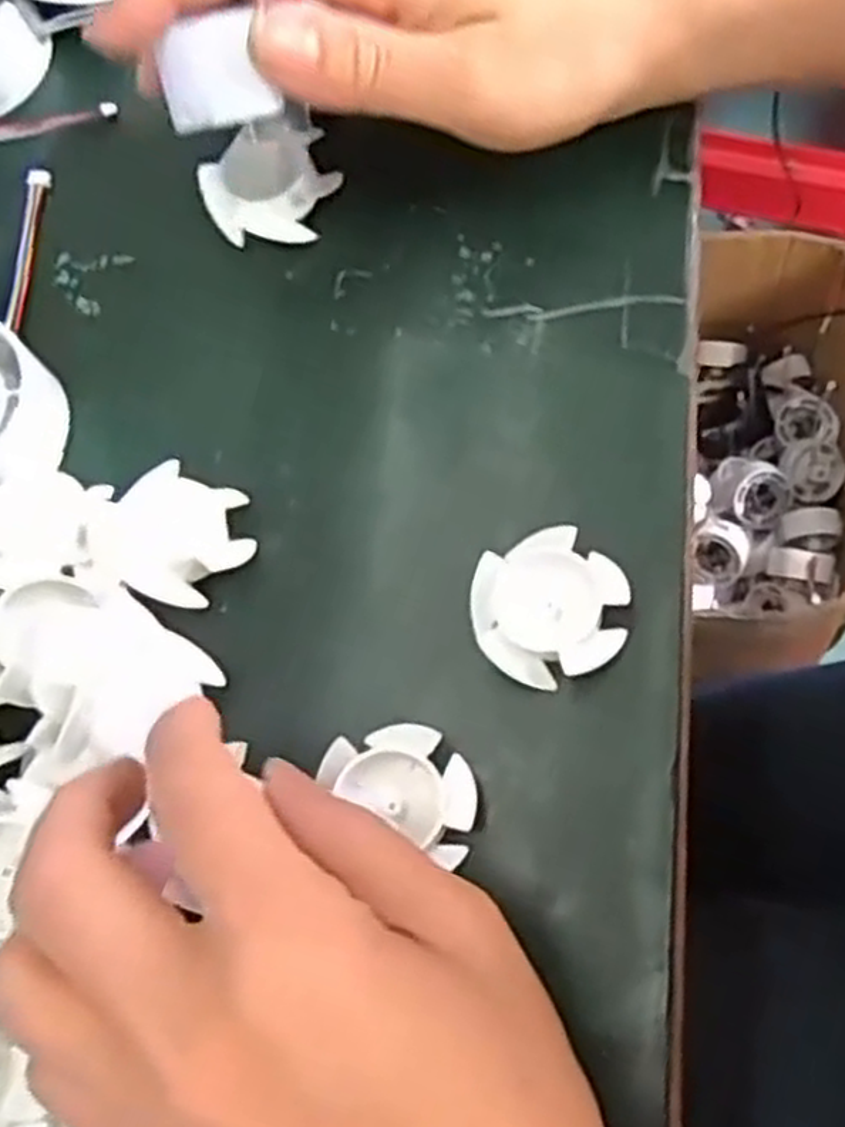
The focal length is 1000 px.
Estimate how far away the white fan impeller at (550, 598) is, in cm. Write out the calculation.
Edge pixels: (550, 526), (550, 692)
True span ≈ 4.4 cm
Span in the image = 692 - 526 = 166 px
Distance = focal length * true span / span in the image = 1000 * 4.4 / 166 = 26.5 cm
